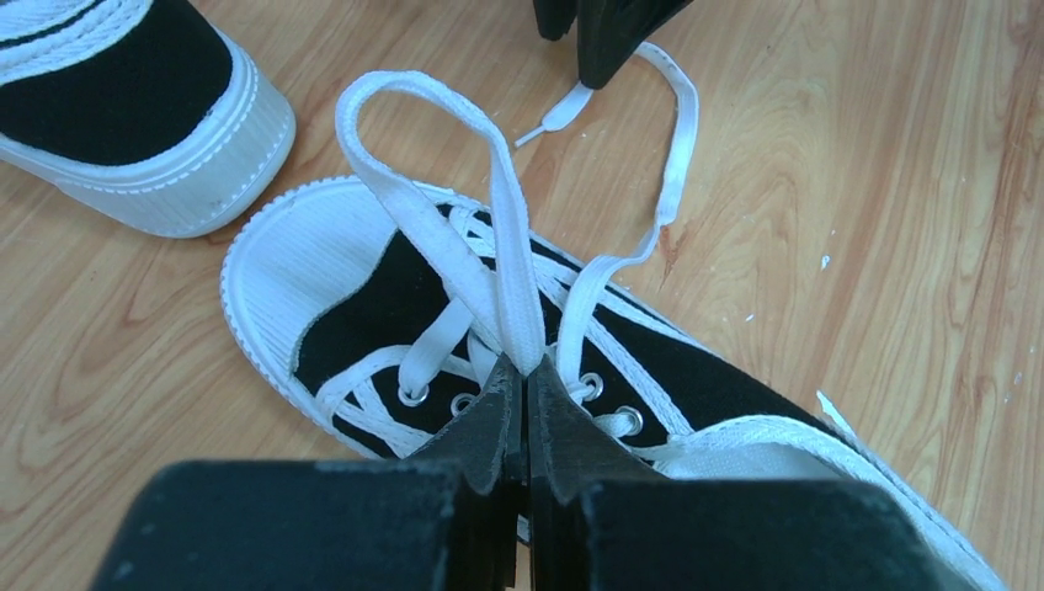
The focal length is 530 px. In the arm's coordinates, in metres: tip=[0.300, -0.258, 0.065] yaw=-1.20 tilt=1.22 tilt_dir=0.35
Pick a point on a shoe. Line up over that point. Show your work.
Shoe: pixel (147, 120)
Going straight down, the gripper lands at: (526, 363)
Error right in the picture ≈ -0.116 m
Error up in the picture ≈ 0.070 m
Picture right, in the arm's axes = (cos(yaw), sin(yaw)) = (cos(-1.20), sin(-1.20)) = (0.362, -0.932)
Picture up, in the arm's axes = (-sin(yaw), cos(yaw)) = (0.932, 0.362)
Move = error right × picture right + error up × picture up = -0.116 × (0.362, -0.932) + 0.070 × (0.932, 0.362) = (0.023, 0.133) m
New position = tip + move = (0.300, -0.258) + (0.023, 0.133) = (0.323, -0.125) m
Distance to move = √(0.023² + 0.133²) = 0.135 m
Lined up to begin with (within 0.02 m)? 0.135 ≥ 0.02, so no
